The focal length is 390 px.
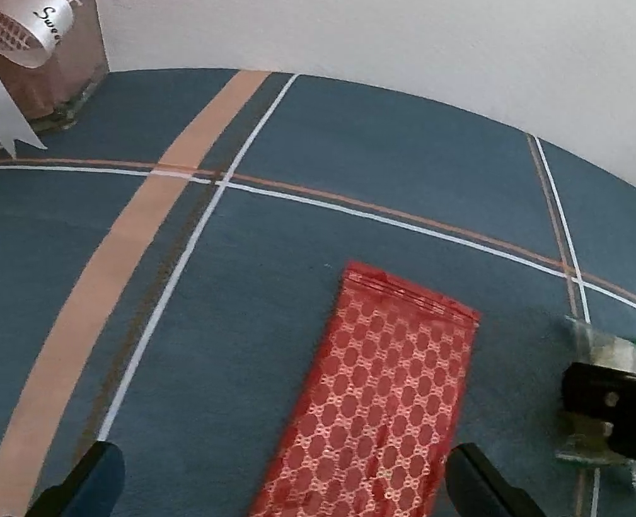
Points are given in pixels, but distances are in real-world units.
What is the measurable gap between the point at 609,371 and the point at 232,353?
0.484 feet

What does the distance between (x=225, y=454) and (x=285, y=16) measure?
0.967ft

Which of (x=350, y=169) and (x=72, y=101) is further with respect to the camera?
(x=72, y=101)

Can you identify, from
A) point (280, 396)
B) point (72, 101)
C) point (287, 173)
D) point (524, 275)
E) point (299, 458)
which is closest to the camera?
point (299, 458)

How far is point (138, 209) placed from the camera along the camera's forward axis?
18.0cm

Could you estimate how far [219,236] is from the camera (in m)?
0.172

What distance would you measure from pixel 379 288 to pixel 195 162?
12.7 centimetres

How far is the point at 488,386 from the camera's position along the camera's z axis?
137mm

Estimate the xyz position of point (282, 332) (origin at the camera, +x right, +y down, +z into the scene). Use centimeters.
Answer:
(-1.4, 2.8, 14.4)

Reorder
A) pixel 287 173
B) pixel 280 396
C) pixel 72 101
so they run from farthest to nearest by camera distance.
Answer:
pixel 72 101
pixel 287 173
pixel 280 396

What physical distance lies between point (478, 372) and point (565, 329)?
0.202 feet

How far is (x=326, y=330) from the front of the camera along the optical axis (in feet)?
0.459

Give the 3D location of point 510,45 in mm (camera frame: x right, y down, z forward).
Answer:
(148, -170, 238)

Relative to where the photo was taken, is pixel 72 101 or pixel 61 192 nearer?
pixel 61 192

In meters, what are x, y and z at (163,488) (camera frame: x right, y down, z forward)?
(-0.050, 0.073, 0.102)

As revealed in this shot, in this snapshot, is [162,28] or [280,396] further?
[162,28]

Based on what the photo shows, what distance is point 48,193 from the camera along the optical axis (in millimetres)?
188

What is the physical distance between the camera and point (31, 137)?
0.620ft

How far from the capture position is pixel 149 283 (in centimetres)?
15.2

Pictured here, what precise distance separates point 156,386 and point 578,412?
0.556 ft

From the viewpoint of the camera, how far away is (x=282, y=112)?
247mm

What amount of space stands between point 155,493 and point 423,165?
21.5 cm

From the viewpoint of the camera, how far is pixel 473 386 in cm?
13.7
